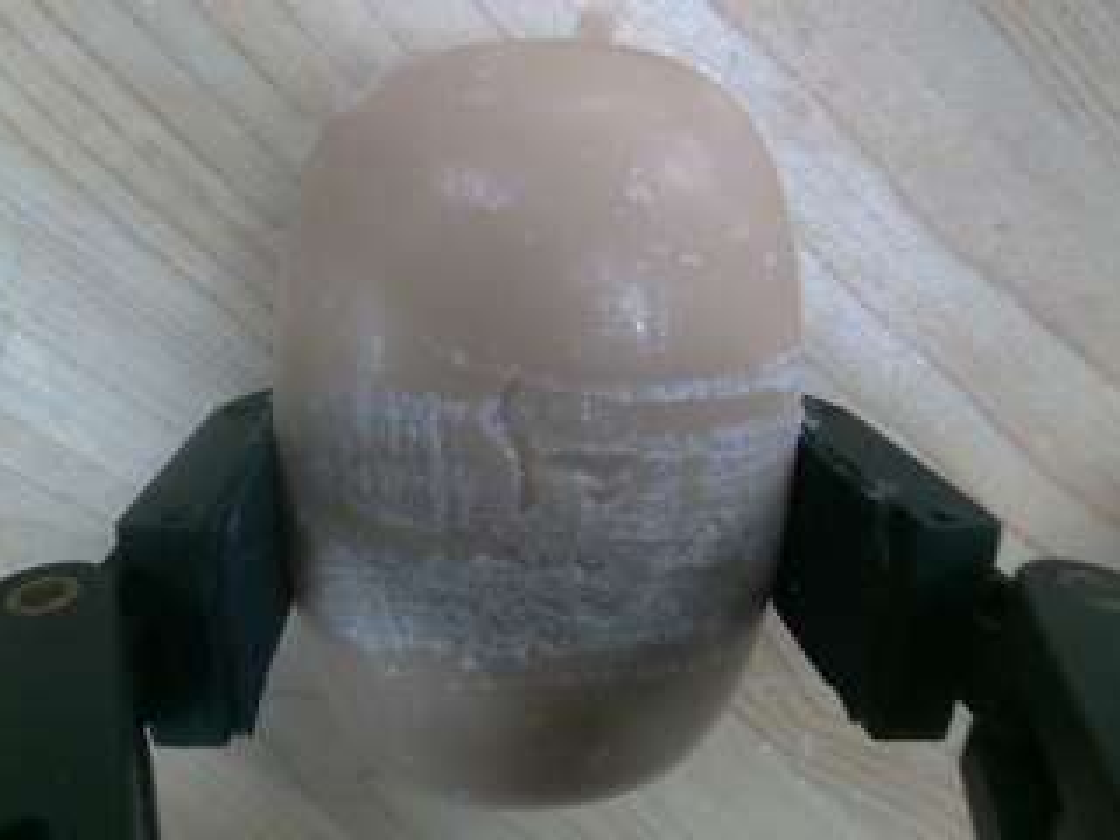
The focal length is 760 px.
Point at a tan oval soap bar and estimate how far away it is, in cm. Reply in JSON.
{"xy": [537, 404], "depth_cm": 6.5}
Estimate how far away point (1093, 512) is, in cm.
10.6
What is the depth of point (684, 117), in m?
0.07
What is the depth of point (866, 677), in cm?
7.3
